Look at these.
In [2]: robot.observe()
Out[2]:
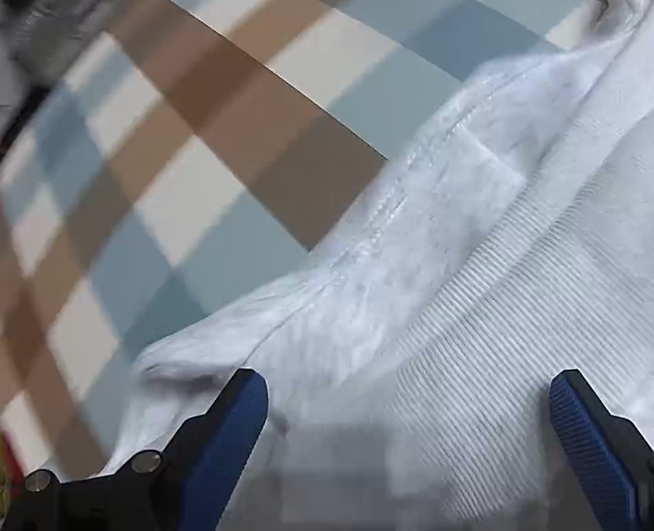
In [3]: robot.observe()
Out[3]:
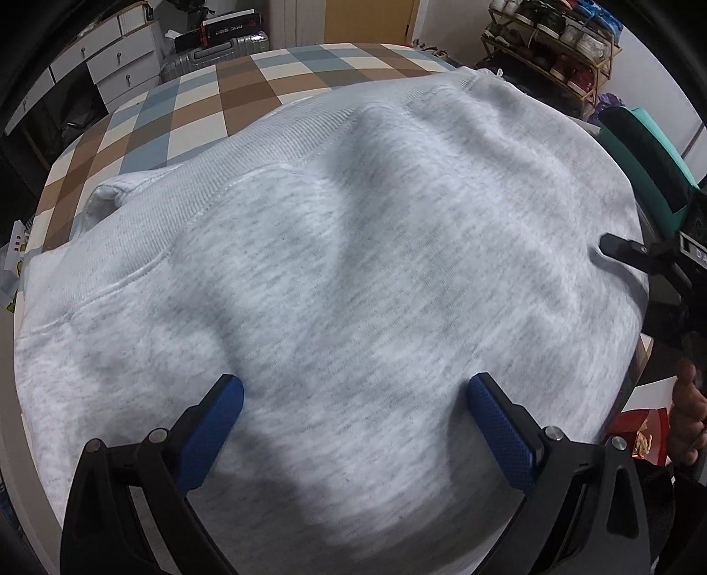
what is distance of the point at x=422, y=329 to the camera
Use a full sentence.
Looking through the camera, the point at x=422, y=329 is about 0.104 m away.

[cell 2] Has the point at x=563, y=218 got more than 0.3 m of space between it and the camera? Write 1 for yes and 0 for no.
0

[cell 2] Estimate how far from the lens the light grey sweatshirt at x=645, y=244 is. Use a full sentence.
From where the picture was taken, the light grey sweatshirt at x=645, y=244 is about 0.106 m away.

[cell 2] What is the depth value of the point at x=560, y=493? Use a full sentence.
The distance between the lens and the point at x=560, y=493 is 0.096 m.

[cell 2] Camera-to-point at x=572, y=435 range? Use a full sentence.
The image puts the point at x=572, y=435 at a depth of 0.087 m.

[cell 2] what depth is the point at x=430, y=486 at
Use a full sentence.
By my estimate, the point at x=430, y=486 is 0.114 m from the camera.

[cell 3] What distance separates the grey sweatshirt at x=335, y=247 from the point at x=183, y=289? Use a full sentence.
Measured point to point, the grey sweatshirt at x=335, y=247 and the point at x=183, y=289 are 0.071 m apart.

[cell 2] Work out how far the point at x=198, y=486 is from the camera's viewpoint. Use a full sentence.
From where the picture was taken, the point at x=198, y=486 is about 0.074 m away.

